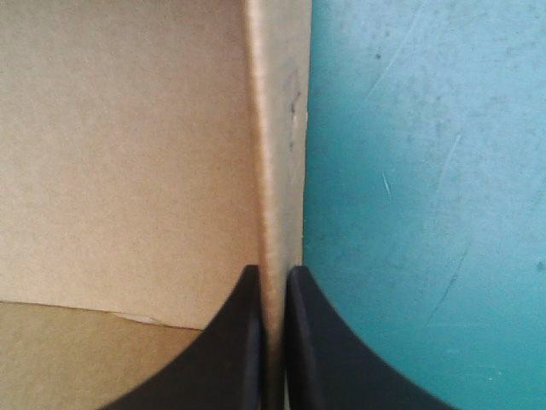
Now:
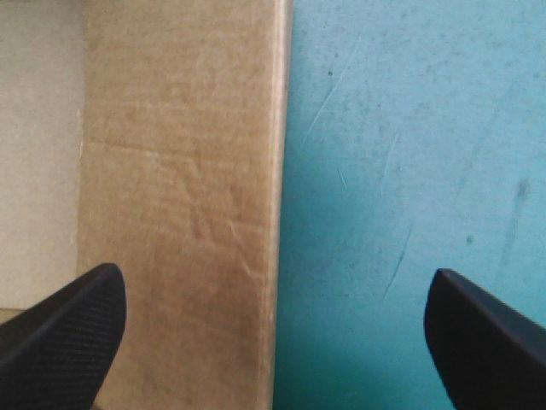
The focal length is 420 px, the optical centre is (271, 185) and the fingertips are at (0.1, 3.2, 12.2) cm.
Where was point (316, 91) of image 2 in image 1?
[359, 79]
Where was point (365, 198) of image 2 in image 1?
[413, 210]
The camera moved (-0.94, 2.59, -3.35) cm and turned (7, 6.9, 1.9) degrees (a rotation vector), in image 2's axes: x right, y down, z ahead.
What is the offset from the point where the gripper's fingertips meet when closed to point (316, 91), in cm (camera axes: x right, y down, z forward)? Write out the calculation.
In image 1: (359, 79)
Lens distortion: small
With the camera's turn undone = (359, 79) rotated by (-7, -6.9, -1.9) degrees = (303, 132)
Parallax in y = 132 - 91 = 41 px
Pixels from centre = 132 - 185 = -53 px
Depth = (focal length * move down - pixels from centre * move ahead) / parallax = (420 * 2.59 - (-53) * (-3.35)) / 41 = (1087.8 - 177.55) / 41 = 910.25 / 41 = 22.2 cm
Right of the camera = (x - centre x) * depth / focal length = (316 - 271) * 22.2 / 420 = 2.4 cm
Down from the camera = (y - centre y) * depth / focal length = (91 - 185) * 22.2 / 420 = -5.0 cm
From the fingertips = (right, down, depth) - fingertips = (2.4, -5.0, 22.2) - (0.1, 3.2, 12.2) = (2.3, -8.2, 10.0) cm
Is that point where the fingertips would close? no
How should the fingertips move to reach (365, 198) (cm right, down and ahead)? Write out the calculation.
In image 1: (413, 210)
Lens distortion: small
With the camera's turn undone = (413, 210) rotated by (-7, -6.9, -1.9) degrees = (362, 257)
Parallax in y = 257 - 198 = 59 px
Pixels from centre = 257 - 185 = 72 px
Depth = (focal length * move down - pixels from centre * move ahead) / parallax = (420 * 2.59 - 72 * (-3.35)) / 59 = (1087.8 - (-241.2)) / 59 = 1329 / 59 = 22.5 cm
Right of the camera = (x - centre x) * depth / focal length = (365 - 271) * 22.5 / 420 = 5.0 cm
Down from the camera = (y - centre y) * depth / focal length = (198 - 185) * 22.5 / 420 = 0.7 cm
From the fingertips = (right, down, depth) - fingertips = (5.0, 0.7, 22.5) - (0.1, 3.2, 12.2) = (4.9, -2.5, 10.3) cm
Is that point where the fingertips would close? no
